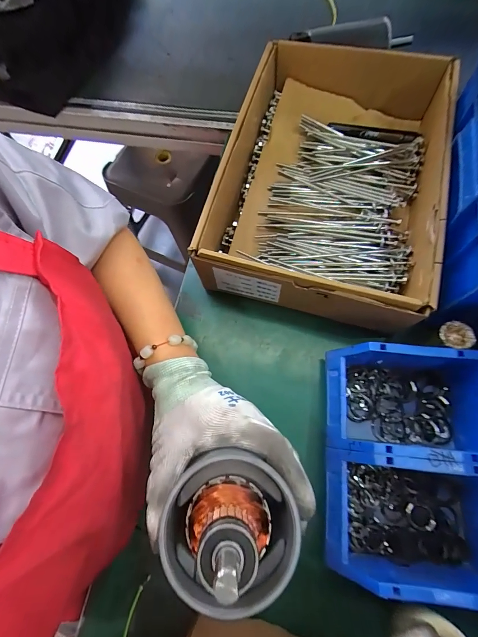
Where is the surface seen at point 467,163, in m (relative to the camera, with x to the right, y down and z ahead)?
(0.240, -0.163, 0.331)

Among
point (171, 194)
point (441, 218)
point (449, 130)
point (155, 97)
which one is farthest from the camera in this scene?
point (171, 194)

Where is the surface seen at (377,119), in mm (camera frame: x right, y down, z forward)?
(214, -307, 485)

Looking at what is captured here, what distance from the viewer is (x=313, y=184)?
429 mm

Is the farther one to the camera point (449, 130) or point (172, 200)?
point (172, 200)

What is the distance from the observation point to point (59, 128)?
0.622 metres

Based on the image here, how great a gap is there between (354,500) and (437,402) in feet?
0.485

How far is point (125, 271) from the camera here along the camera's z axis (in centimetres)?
30.9

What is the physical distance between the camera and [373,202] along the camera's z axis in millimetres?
415

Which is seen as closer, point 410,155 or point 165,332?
point 165,332

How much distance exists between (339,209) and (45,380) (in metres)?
0.381

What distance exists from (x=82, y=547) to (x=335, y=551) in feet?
0.731

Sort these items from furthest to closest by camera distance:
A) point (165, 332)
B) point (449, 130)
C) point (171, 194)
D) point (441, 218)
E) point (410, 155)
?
1. point (171, 194)
2. point (410, 155)
3. point (449, 130)
4. point (441, 218)
5. point (165, 332)

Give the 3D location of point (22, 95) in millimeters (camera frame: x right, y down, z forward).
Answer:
(-402, -414, 584)

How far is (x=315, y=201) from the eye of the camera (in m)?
0.422

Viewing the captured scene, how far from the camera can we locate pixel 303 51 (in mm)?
470

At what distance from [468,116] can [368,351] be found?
0.940 feet

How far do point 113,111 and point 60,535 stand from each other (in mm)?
652

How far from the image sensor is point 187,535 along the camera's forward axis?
17.6cm

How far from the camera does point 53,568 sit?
0.585 feet

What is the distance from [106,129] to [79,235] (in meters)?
0.463

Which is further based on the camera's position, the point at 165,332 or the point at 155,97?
the point at 155,97

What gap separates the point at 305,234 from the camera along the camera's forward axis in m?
0.402
